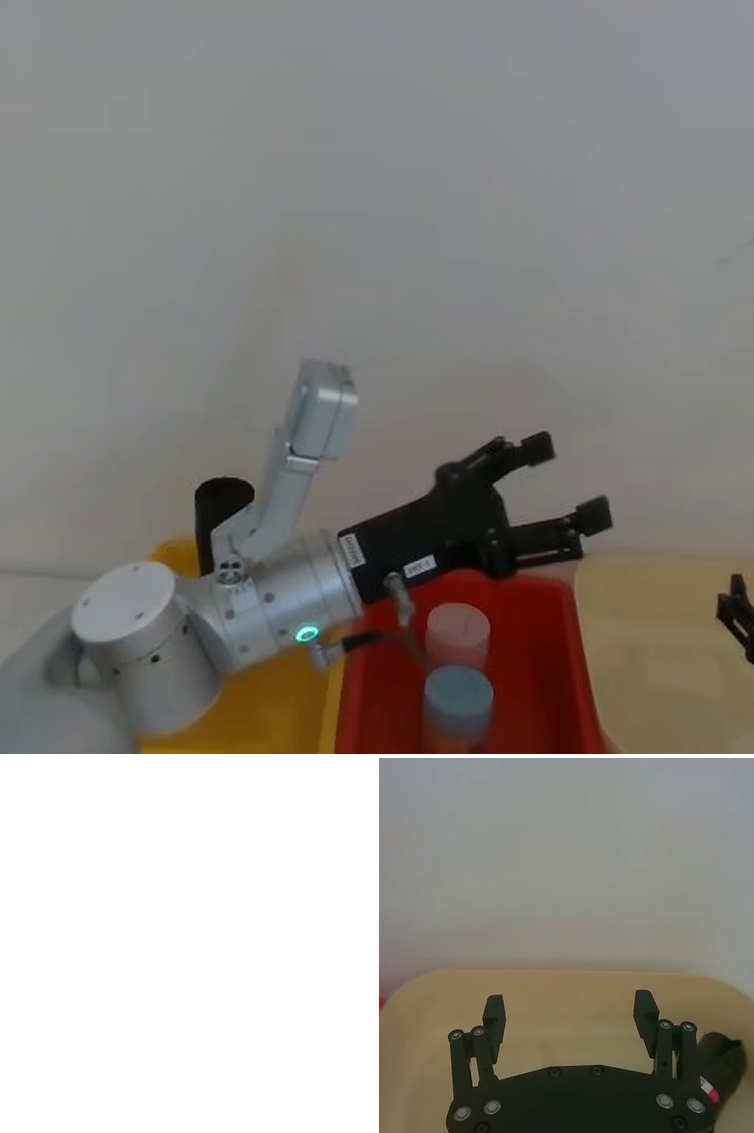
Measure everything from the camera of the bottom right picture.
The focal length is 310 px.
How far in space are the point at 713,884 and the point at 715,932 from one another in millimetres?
62

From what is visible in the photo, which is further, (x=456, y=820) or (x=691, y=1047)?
(x=456, y=820)

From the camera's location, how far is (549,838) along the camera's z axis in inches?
11.07

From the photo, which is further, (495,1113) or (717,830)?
(717,830)

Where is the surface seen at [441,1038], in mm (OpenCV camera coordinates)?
(-134, 100, 324)

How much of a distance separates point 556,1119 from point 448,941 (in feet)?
0.864

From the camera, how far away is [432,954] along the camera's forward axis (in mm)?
326

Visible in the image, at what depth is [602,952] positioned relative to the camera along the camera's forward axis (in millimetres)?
359

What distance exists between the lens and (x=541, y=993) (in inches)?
13.12

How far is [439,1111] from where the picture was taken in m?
0.263

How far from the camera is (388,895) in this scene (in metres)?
0.285

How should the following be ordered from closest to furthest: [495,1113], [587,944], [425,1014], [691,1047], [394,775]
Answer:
[495,1113] → [691,1047] → [394,775] → [425,1014] → [587,944]

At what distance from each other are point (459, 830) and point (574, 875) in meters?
0.113

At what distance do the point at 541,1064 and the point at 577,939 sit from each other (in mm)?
139

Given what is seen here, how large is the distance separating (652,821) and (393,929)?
274 mm

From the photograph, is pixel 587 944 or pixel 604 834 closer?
pixel 604 834

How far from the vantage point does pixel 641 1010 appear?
0.164m

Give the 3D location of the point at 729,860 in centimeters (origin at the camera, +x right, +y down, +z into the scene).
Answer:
(16.4, -8.5, 31.1)

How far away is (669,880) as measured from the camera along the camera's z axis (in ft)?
1.047

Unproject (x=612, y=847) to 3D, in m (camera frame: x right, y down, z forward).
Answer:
(0.043, -0.094, 0.294)

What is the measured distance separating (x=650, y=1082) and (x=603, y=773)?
0.804 feet

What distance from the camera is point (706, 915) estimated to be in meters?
0.346

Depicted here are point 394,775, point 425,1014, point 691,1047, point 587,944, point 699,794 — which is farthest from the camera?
point 587,944
